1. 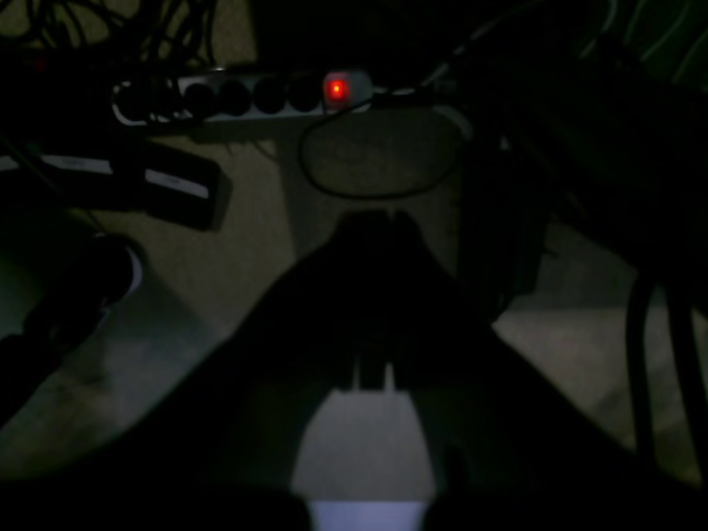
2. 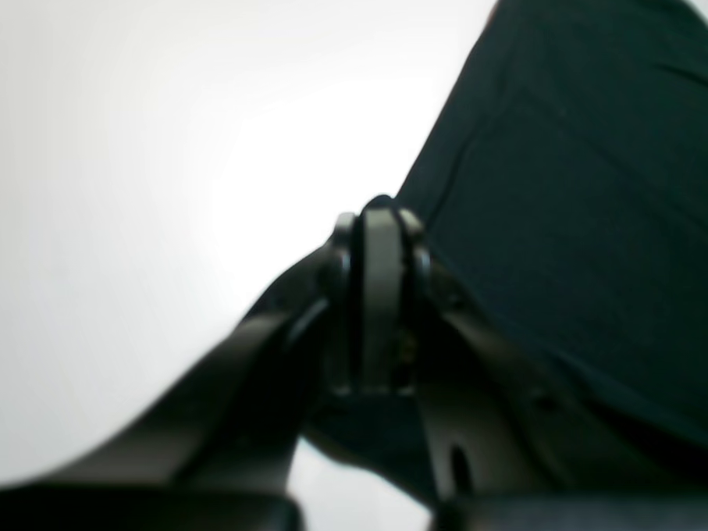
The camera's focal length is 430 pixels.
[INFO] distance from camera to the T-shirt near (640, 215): 10.7 inches
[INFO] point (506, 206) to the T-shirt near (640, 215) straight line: 4.2 inches
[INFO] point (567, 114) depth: 11.2 inches
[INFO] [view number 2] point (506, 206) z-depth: 9.4 inches
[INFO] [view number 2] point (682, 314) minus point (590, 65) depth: -2.4 inches
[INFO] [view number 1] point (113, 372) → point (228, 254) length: 13.8 inches
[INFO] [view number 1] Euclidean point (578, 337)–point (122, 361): 30.0 inches
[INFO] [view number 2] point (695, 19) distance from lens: 15.7 inches
